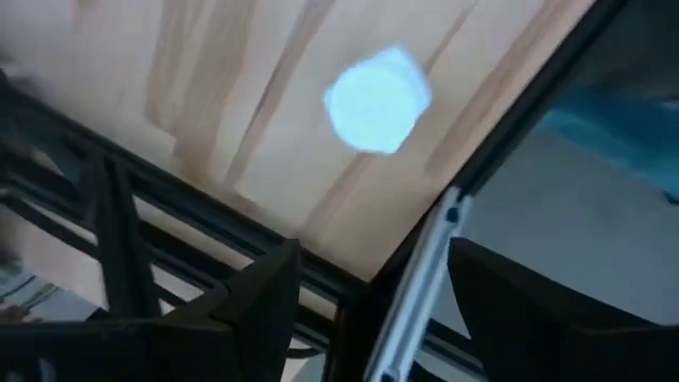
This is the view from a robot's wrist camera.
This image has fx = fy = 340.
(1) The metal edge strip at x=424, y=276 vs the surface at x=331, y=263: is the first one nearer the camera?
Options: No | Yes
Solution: Yes
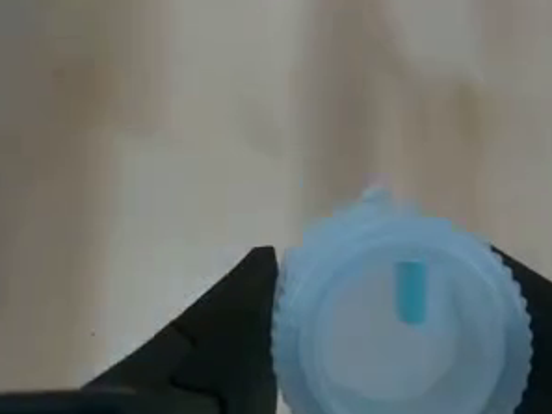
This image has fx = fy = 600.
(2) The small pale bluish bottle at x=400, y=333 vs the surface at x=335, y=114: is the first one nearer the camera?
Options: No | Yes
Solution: Yes
